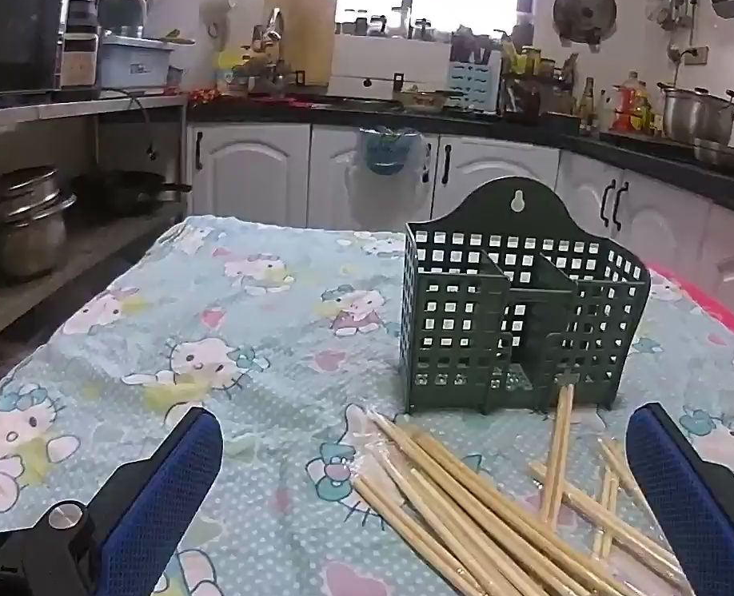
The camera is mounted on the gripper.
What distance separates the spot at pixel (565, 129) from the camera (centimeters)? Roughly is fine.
Approximately 167 centimetres.
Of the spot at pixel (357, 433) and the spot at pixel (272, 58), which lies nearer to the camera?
That would be the spot at pixel (357, 433).
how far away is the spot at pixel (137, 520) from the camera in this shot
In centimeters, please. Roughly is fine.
7 centimetres from the camera.
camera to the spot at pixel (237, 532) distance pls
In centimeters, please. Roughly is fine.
Depth: 23 centimetres.
